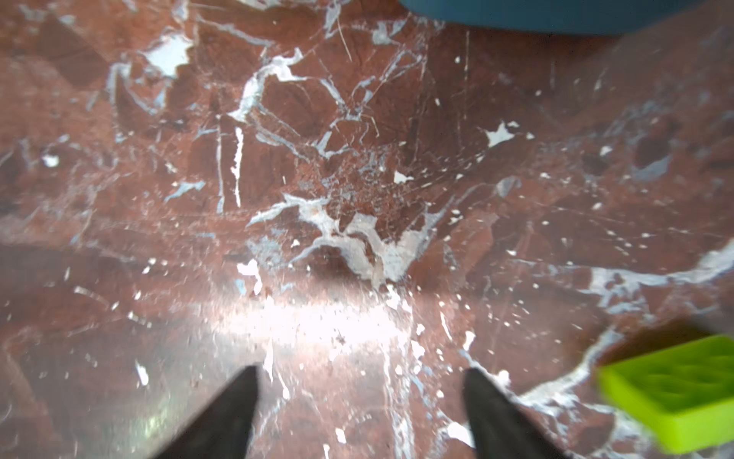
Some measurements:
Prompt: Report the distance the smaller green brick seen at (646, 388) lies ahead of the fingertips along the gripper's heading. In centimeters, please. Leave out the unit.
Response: 1.5

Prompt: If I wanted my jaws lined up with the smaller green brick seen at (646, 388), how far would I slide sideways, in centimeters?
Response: right: 13.9

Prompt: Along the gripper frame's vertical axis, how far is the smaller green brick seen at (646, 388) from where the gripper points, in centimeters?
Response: down: 3.0

